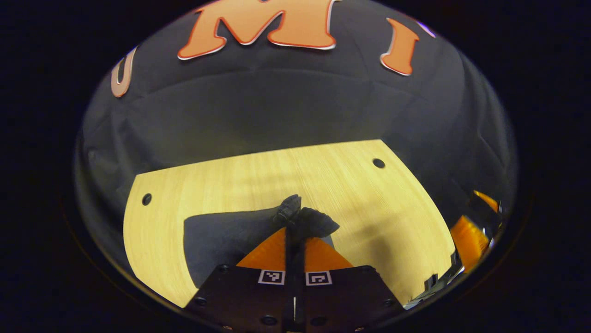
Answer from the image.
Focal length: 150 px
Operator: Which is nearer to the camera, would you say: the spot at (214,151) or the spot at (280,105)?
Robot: Looking at the spot at (214,151) and the spot at (280,105), the camera sits closer to the spot at (280,105).
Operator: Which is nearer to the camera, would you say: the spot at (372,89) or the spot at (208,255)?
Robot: Looking at the spot at (372,89) and the spot at (208,255), the camera sits closer to the spot at (208,255).
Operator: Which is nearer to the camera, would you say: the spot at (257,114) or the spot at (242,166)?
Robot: Looking at the spot at (257,114) and the spot at (242,166), the camera sits closer to the spot at (257,114).
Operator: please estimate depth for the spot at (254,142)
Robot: The distance between the camera and the spot at (254,142) comes out to 18.6 inches.
